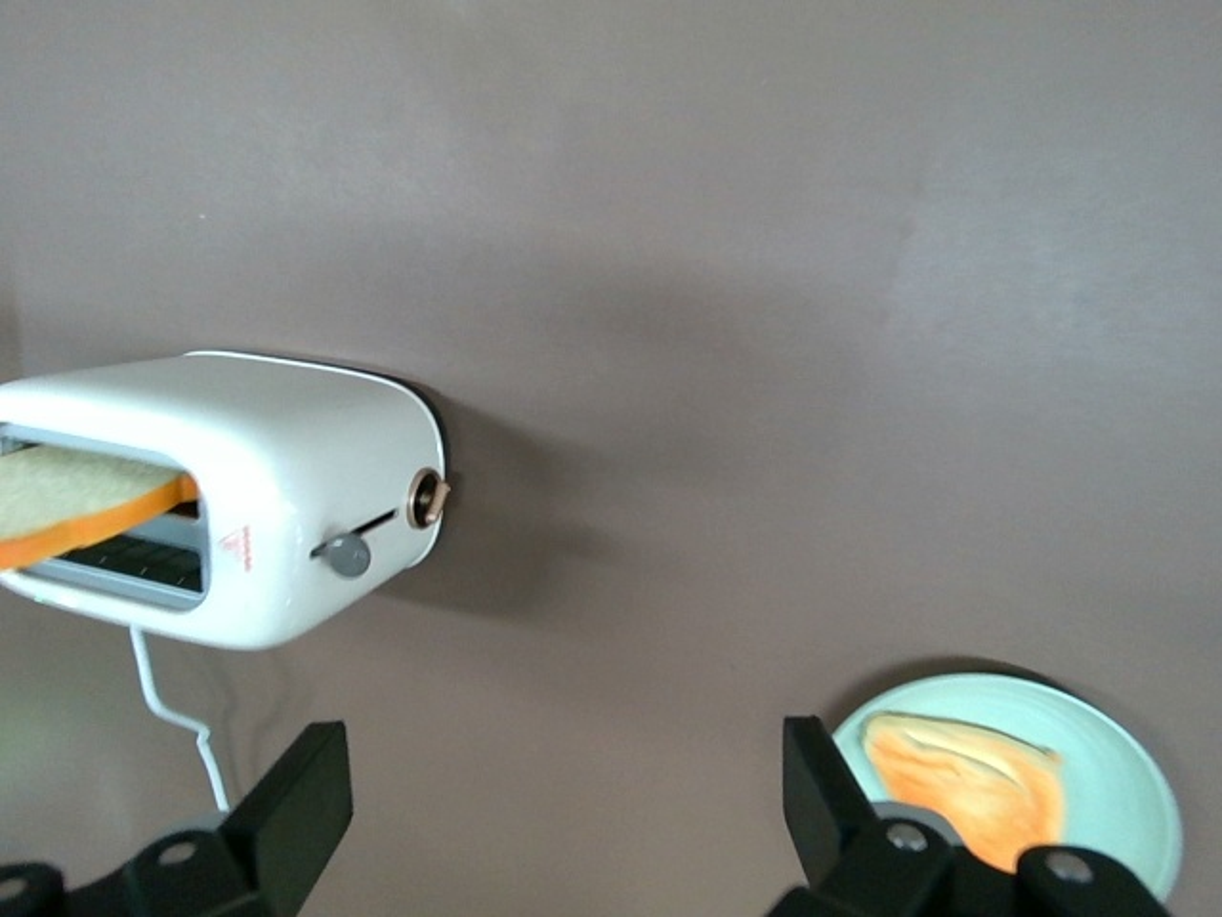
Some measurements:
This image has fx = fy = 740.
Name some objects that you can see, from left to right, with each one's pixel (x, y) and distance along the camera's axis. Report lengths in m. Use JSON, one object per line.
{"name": "bread slice", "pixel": [54, 501], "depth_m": 0.352}
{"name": "white toaster", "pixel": [317, 484], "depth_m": 0.375}
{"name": "bread slice", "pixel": [1001, 793], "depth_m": 0.414}
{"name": "light green plate", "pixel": [1119, 803], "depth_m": 0.429}

